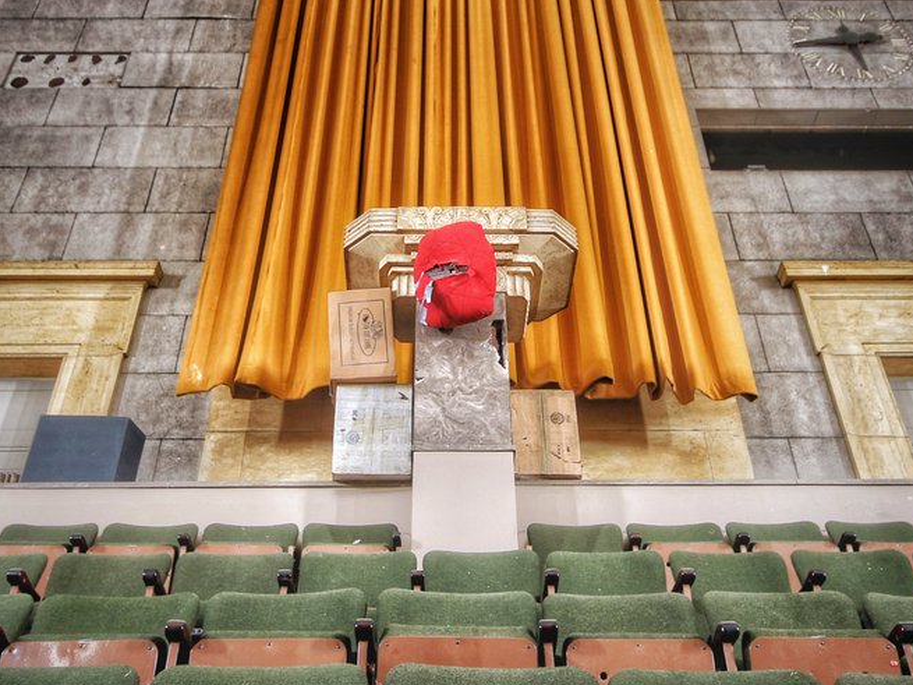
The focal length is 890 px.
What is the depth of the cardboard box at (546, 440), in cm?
334.6
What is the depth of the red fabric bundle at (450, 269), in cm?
284.0
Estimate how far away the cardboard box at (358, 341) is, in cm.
327.3
